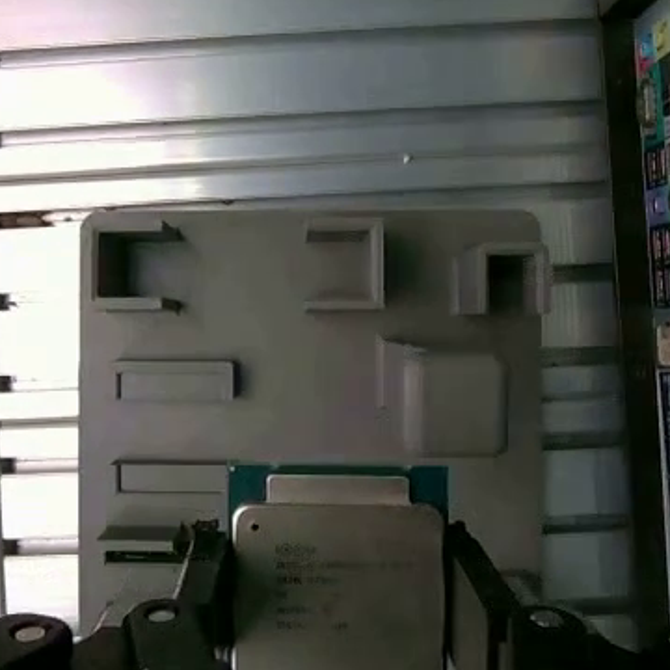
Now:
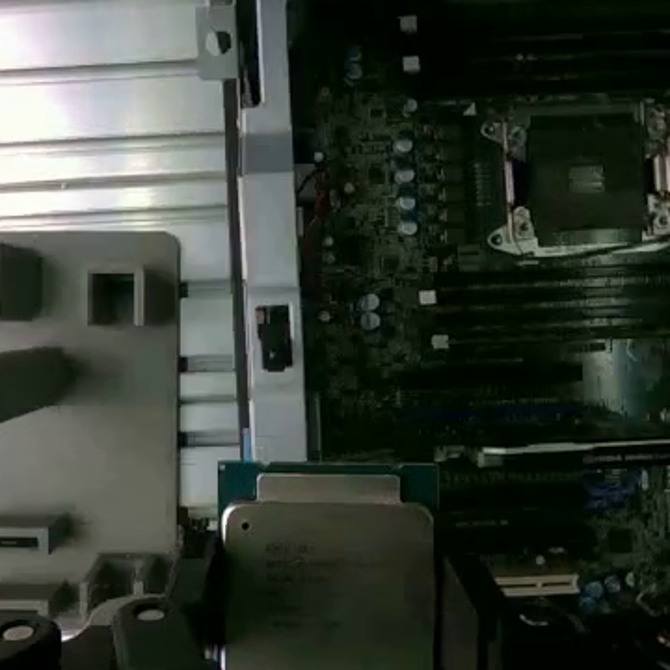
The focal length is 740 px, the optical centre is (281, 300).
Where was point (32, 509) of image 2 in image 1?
hidden
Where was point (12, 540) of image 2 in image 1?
hidden
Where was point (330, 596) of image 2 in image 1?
moved
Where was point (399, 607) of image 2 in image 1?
moved
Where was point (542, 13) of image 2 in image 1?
out of view
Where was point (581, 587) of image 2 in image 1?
out of view
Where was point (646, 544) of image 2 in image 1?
out of view
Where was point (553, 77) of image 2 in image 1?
out of view
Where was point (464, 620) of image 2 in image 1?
on the gripper
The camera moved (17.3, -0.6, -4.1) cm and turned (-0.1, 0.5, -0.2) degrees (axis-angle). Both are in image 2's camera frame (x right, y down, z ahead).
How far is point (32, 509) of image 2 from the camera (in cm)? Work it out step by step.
In image 1: hidden, so can't triangulate
Depth by eye ≈ 38.5 cm
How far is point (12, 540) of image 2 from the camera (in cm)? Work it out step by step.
In image 1: hidden, so can't triangulate
Depth by eye ≈ 36.3 cm
